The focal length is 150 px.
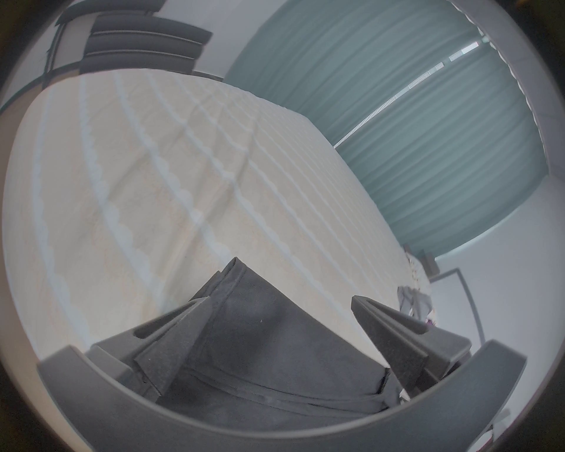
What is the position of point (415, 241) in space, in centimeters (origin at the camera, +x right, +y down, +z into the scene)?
(147.9, 16.9, 133.5)

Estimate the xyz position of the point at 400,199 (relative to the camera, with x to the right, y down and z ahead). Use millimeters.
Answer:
(1148, -261, 1235)

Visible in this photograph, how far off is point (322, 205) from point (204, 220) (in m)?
0.290

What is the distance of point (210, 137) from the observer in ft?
0.740

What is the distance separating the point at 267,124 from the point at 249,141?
18.2 cm

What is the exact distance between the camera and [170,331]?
0.050 metres

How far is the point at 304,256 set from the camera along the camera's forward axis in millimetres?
242

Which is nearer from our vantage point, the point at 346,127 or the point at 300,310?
the point at 300,310

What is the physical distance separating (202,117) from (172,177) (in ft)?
0.574

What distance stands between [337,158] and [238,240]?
96.6 cm

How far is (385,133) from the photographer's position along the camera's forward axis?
103.8cm

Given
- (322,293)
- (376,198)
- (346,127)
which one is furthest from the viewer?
(376,198)

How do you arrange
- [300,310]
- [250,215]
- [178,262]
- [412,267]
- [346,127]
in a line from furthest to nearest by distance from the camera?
[346,127] > [412,267] > [250,215] > [300,310] > [178,262]

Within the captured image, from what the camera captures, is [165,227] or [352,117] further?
[352,117]

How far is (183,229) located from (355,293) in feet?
1.088

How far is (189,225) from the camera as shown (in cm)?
14.5

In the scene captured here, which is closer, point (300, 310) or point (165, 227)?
point (165, 227)

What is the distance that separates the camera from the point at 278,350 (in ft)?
0.426

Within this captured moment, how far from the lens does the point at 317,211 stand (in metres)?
0.341

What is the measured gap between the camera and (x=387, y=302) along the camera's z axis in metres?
0.390

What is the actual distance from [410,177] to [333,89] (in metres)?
1.055

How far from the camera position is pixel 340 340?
0.189 meters

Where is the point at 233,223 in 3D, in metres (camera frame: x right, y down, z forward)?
(-0.059, -0.003, 0.184)
